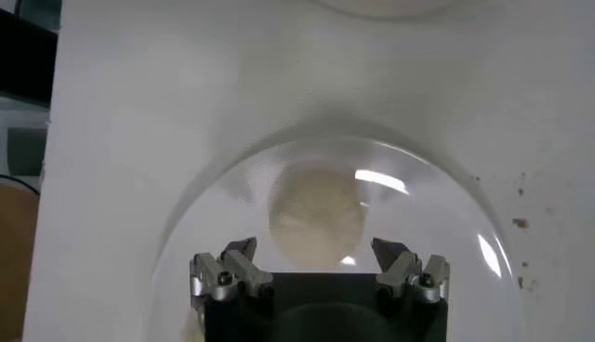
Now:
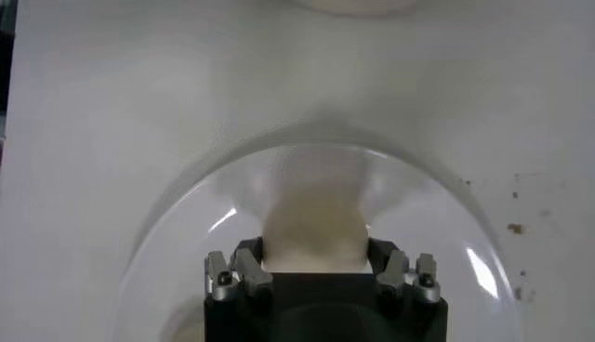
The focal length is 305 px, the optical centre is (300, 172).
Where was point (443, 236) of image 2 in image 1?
[452, 228]
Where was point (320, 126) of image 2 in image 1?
[335, 119]
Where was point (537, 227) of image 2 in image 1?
[541, 221]
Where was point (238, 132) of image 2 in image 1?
[255, 123]
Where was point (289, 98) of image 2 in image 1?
[305, 91]
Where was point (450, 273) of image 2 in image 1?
[457, 263]
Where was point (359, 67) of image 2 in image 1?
[374, 62]
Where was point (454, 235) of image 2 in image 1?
[461, 227]
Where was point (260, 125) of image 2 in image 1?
[277, 117]
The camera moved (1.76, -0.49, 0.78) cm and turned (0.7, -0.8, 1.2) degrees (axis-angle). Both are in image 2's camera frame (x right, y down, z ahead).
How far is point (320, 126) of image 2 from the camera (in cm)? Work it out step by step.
In image 1: (335, 119)
Lens distortion: small
With the camera's turn undone = (335, 119) rotated by (-0.7, 0.8, -1.2) degrees = (338, 122)
Parallax in x = 338 − 320 = 18 px
Pixels from centre = 338 − 300 = 38 px
Depth = (focal length × move right − pixels from centre × move ahead) / parallax = (305 × 1.76 − 38 × 0.78) / 18 = (536.8 − 29.64) / 18 = 507.16 / 18 = 28.2 cm
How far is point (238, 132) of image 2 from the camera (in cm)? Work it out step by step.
In image 1: (255, 123)
Lens distortion: small
With the camera's turn undone = (255, 123) rotated by (-0.7, 0.8, -1.2) degrees = (258, 128)
Parallax in x = 258 − 238 = 20 px
Pixels from centre = 258 − 300 = -42 px
Depth = (focal length × move right − pixels from centre × move ahead) / parallax = (305 × 1.76 − (-42) × 0.78) / 20 = (536.8 − (-32.76)) / 20 = 569.56 / 20 = 28.5 cm
